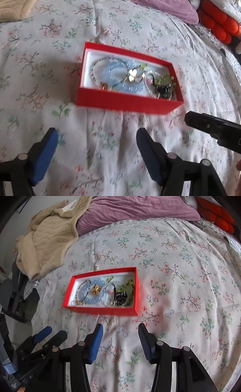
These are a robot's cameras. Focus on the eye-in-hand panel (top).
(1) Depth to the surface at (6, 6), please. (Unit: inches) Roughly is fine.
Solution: It's about 8 in away.
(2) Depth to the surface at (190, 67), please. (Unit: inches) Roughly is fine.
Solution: It's about 14 in away.
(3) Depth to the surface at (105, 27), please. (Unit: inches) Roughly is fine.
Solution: It's about 12 in away.
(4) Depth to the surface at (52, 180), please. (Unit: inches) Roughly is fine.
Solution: It's about 5 in away.
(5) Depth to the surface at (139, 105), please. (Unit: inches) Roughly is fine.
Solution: It's about 8 in away.
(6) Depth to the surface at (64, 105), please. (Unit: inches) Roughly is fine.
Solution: It's about 8 in away.
